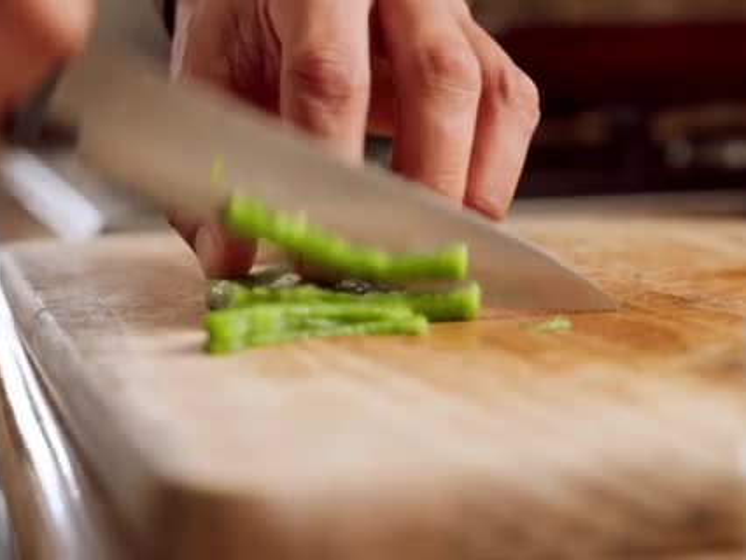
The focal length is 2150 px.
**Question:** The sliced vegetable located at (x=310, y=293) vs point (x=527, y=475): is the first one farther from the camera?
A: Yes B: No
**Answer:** A

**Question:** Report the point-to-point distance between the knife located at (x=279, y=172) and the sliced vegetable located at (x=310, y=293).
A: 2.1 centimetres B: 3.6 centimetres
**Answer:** B

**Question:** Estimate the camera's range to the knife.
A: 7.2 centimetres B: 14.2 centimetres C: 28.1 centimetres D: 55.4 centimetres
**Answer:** D

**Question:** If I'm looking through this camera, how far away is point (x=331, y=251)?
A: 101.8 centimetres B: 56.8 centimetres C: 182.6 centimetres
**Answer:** B

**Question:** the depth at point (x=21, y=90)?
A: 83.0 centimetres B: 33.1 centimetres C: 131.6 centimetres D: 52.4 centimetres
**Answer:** D

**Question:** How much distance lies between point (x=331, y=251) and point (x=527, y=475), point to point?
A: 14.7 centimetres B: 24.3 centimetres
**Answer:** A

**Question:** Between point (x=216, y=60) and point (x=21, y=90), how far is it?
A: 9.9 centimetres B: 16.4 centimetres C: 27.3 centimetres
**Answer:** B

